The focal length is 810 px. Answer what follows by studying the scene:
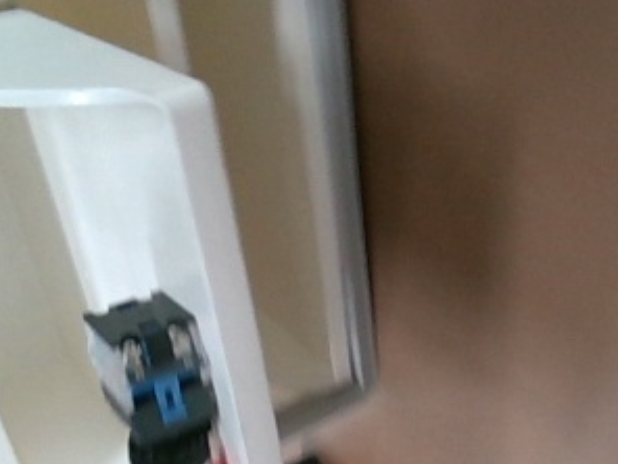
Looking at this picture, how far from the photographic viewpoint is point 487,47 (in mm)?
337

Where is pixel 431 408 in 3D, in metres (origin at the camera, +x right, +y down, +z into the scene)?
(0.070, 0.101, 0.454)

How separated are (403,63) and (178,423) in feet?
0.674

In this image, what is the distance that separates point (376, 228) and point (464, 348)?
8.5cm

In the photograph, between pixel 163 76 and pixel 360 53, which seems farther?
pixel 360 53

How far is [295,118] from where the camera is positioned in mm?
433

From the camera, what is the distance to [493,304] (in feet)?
1.242

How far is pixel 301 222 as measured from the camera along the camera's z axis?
1.535 feet

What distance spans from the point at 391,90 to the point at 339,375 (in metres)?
0.182

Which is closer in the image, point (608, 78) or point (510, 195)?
point (608, 78)

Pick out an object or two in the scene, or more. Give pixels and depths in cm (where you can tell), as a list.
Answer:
- button [168, 442]: 27.1 cm
- drawer [257, 253]

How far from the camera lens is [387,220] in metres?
0.440

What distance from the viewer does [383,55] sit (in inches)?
15.76

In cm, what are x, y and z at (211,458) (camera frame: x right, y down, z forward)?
(-3.5, 8.1, 28.3)

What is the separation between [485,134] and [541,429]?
0.458 feet

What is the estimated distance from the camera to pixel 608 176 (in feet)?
0.981

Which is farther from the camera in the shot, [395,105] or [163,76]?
[395,105]

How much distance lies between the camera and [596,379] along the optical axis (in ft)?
1.084
